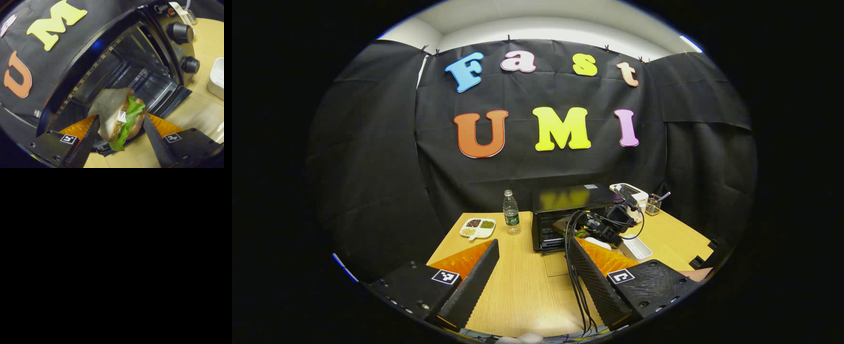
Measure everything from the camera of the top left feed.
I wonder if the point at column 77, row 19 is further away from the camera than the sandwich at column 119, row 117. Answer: yes
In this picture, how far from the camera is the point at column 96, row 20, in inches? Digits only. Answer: 15.8
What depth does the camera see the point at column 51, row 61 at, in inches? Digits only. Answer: 17.0
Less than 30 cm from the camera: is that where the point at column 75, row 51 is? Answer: no
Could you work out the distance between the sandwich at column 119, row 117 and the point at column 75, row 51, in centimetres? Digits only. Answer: 47.2
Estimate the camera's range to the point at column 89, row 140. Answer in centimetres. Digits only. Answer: 9.2
